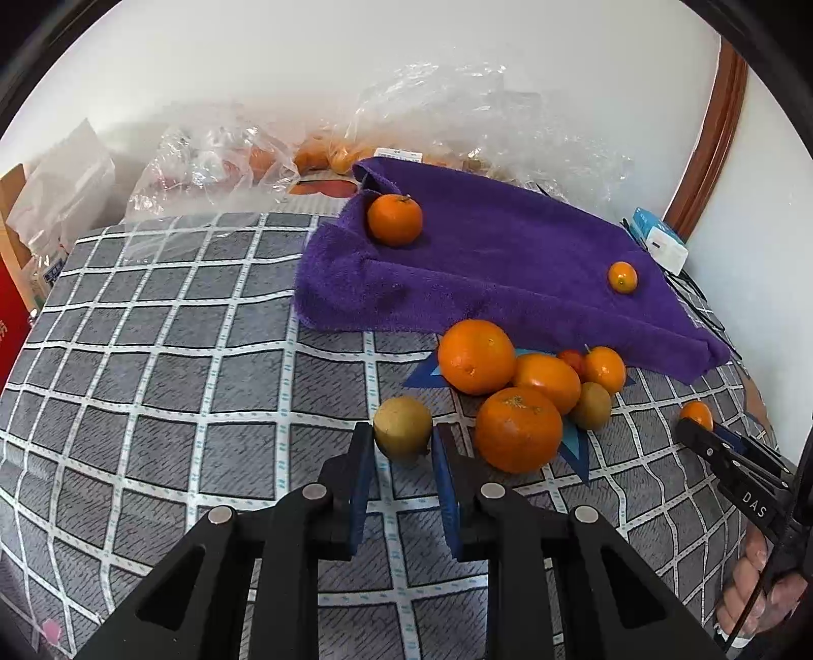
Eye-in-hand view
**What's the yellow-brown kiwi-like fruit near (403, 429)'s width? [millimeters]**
Probably around 22 millimeters.

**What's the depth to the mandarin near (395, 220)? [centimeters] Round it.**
20 centimeters, roughly.

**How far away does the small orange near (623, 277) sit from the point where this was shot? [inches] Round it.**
Somewhere near 10 inches.

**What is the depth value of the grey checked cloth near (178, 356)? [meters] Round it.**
It's roughly 0.14 meters from the lens.

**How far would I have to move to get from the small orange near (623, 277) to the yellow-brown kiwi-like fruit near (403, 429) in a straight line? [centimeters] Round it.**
roughly 27 centimeters

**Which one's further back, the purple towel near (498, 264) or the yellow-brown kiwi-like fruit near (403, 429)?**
My answer is the purple towel.

